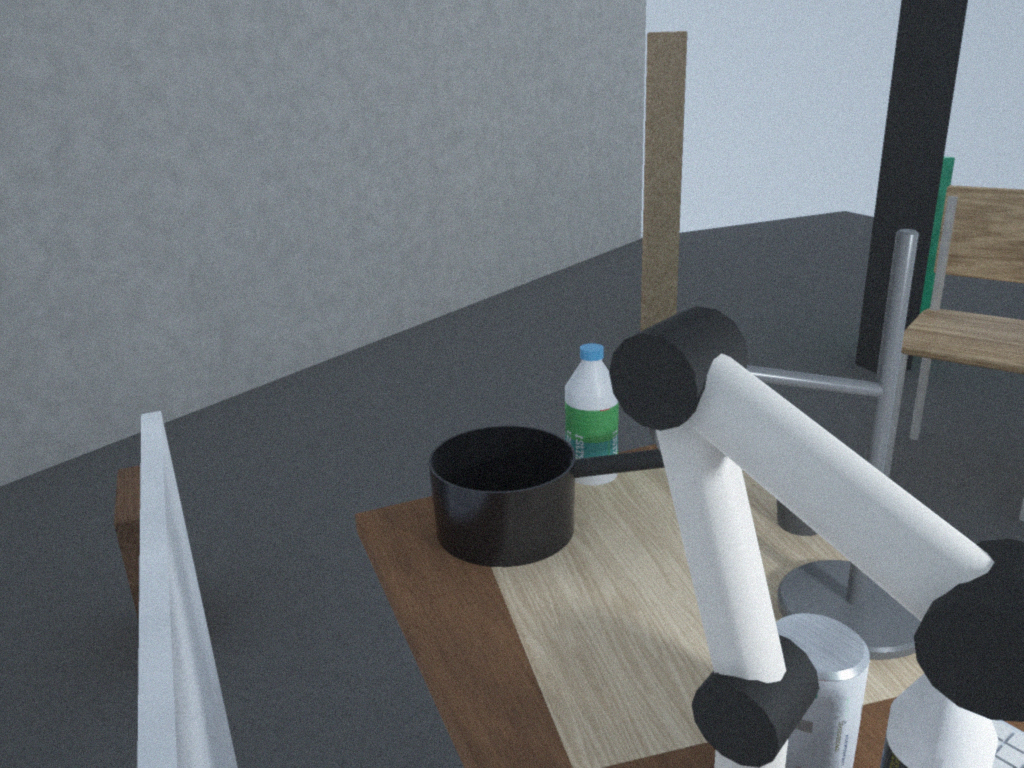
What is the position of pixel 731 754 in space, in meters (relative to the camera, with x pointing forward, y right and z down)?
(0.504, 0.134, 0.227)

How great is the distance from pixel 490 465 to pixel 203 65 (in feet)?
8.497

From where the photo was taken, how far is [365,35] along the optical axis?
3575 mm

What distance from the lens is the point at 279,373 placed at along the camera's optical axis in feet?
11.715

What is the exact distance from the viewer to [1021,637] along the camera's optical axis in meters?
0.337

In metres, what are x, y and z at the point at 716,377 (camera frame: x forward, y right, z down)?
(0.444, 0.110, -0.004)

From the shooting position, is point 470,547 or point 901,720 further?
point 470,547

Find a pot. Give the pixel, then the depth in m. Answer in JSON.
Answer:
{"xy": [518, 513], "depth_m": 0.884}

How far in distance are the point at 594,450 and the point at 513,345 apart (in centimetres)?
282.4

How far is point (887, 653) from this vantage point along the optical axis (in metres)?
0.746

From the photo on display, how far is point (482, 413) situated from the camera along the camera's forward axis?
10.331 ft

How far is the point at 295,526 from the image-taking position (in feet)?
7.994

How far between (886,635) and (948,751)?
285 mm

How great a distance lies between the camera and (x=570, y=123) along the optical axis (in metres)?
4.928

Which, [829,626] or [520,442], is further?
[520,442]

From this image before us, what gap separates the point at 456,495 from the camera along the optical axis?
89.1cm

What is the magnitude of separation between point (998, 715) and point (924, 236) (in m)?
3.215

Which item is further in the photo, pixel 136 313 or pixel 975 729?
pixel 136 313
